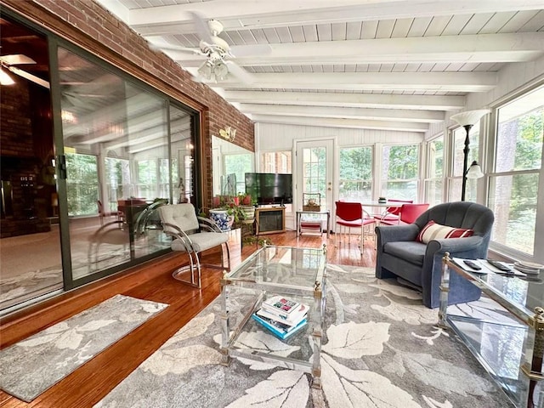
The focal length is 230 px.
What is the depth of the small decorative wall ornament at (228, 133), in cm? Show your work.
Edges: (219, 130), (236, 136)
Actual size ≈ 33.1 cm
Apparent size = sqrt((236 - 219)^2 + (136 - 130)^2) = 18 px
Depth = focal length * actual size / apparent size = 230 * 33.1 / 18 = 422.9 cm
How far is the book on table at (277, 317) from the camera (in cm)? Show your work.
Edges: (256, 312), (309, 309)
Actual size ≈ 34.8 cm
Apparent size = sqrt((309 - 256)^2 + (312 - 309)^2) = 53 px
Depth = focal length * actual size / apparent size = 230 * 34.8 / 53 = 151.0 cm
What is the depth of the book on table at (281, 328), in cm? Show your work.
Edges: (252, 319), (306, 324)
Actual size ≈ 34.7 cm
Apparent size = sqrt((306 - 252)^2 + (324 - 319)^2) = 54 px
Depth = focal length * actual size / apparent size = 230 * 34.7 / 54 = 147.8 cm
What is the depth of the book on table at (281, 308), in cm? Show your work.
Edges: (267, 299), (298, 310)
Actual size ≈ 22.4 cm
Apparent size = sqrt((298 - 267)^2 + (310 - 299)^2) = 33 px
Depth = focal length * actual size / apparent size = 230 * 22.4 / 33 = 156.1 cm
